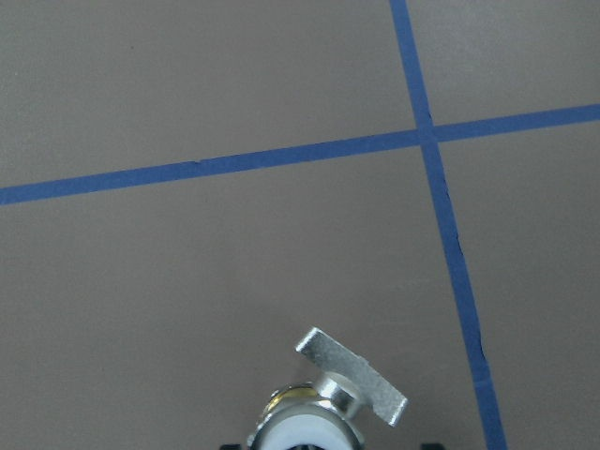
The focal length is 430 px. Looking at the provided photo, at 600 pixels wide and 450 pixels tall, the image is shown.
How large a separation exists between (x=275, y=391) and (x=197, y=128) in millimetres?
153

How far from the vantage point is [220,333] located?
9.13 inches

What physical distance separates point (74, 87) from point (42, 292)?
0.12m

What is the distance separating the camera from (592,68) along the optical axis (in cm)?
26.2

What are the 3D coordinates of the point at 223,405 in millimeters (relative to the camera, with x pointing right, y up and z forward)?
(-39, -92, 225)

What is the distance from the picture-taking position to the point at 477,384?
22.7cm

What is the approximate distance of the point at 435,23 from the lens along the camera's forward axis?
268mm

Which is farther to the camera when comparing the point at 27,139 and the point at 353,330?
the point at 27,139

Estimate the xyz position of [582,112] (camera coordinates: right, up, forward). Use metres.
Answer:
(0.167, 0.068, 0.256)

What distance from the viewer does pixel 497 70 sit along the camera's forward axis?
0.858 feet

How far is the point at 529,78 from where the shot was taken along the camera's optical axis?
260 millimetres

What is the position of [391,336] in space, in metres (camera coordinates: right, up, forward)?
(0.049, -0.058, 0.232)

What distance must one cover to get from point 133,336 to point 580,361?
237 mm

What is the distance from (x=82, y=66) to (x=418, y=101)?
0.666 feet

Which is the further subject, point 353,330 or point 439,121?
point 439,121

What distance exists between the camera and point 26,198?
0.25 metres

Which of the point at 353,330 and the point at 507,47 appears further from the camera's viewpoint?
the point at 507,47

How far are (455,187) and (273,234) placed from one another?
107mm

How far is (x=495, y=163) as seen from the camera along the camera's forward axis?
25.0cm

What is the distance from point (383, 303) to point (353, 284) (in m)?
0.02

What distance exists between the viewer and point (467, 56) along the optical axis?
0.864 ft
